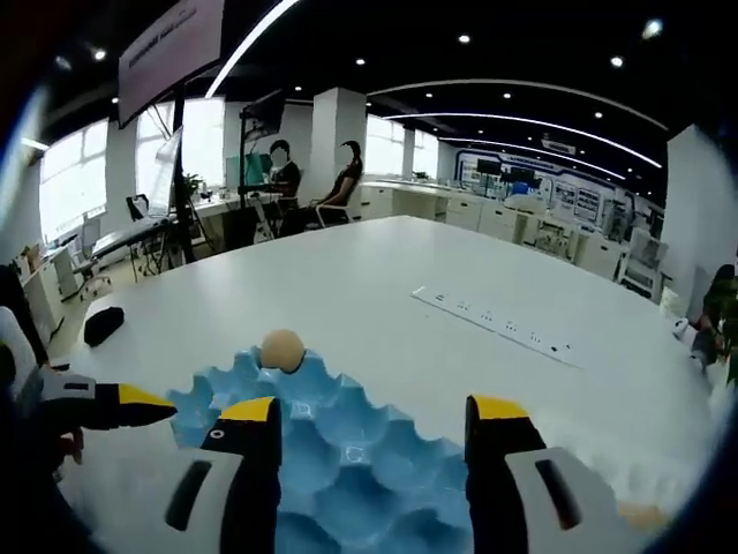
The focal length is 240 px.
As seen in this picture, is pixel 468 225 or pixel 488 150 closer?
pixel 468 225

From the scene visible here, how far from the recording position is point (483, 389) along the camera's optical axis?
0.22m

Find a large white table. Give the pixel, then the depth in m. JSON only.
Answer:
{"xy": [381, 277], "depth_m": 0.452}

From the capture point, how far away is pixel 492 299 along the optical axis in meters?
0.40

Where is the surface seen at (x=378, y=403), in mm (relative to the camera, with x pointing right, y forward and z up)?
(5, 204, -107)

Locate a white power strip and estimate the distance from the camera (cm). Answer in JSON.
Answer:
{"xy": [496, 329], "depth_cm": 31.4}

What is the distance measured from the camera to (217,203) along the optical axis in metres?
1.67

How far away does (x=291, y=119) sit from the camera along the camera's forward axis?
4.01 meters

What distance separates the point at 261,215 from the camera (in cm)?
193.3

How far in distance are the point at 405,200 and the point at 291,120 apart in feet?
10.61

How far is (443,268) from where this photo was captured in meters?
0.52

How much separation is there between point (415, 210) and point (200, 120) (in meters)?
4.17

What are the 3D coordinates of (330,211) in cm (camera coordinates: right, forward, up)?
(-39.6, 216.9, 69.6)

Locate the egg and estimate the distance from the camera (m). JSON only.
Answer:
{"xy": [283, 349], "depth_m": 0.196}

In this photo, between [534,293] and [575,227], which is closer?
[534,293]

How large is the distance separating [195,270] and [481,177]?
599.2cm

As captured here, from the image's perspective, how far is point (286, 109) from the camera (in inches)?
151.13

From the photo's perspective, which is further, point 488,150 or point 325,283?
point 488,150

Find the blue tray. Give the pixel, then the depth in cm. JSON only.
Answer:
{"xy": [346, 462], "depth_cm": 11.7}

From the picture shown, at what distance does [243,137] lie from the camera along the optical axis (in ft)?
4.43

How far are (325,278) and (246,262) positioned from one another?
0.21m
